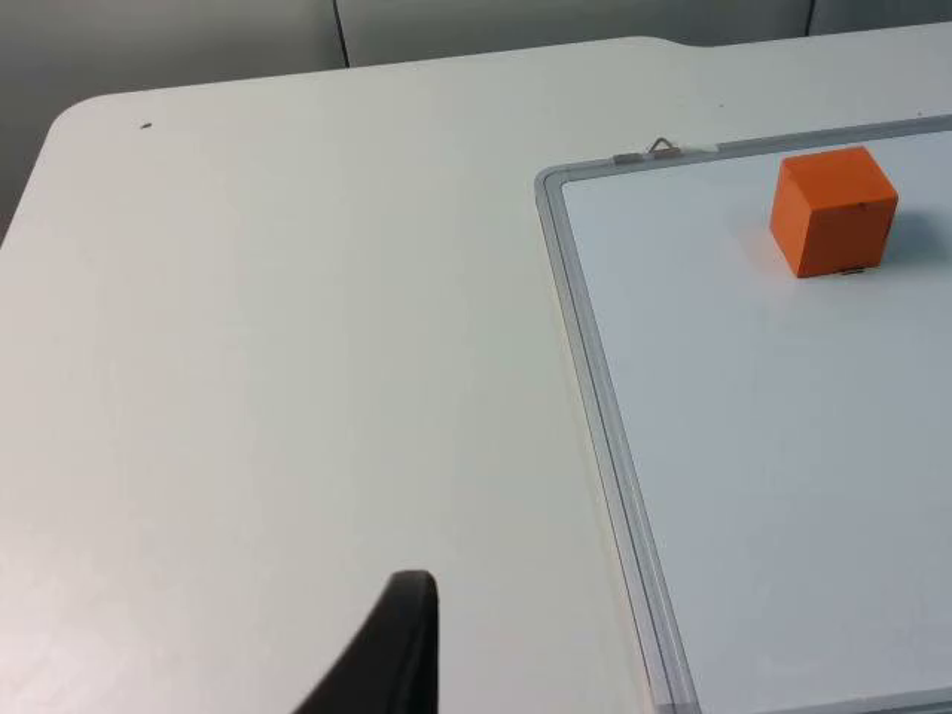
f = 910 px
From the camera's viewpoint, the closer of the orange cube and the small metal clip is the orange cube.
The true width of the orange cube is 7.3cm.
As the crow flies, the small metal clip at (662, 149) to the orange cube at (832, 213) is 16.6cm.
